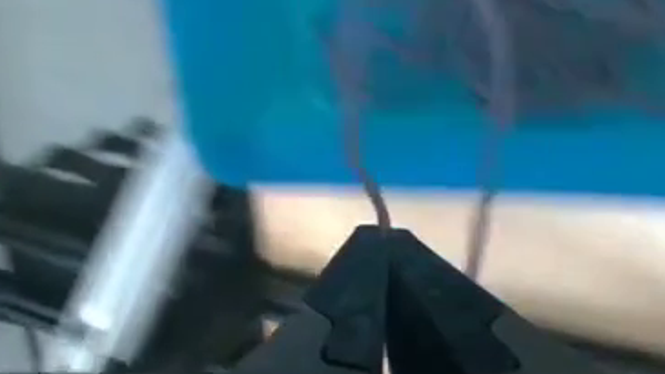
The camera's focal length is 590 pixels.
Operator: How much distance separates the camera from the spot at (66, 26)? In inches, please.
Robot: Around 58.8 inches
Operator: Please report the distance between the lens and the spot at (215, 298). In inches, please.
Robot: Around 10.2 inches
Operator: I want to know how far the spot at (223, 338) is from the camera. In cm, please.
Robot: Around 24.9 centimeters
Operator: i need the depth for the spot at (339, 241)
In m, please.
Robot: Around 0.263 meters
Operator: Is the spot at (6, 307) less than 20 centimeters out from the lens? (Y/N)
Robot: N
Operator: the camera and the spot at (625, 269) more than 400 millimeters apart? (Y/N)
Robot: N
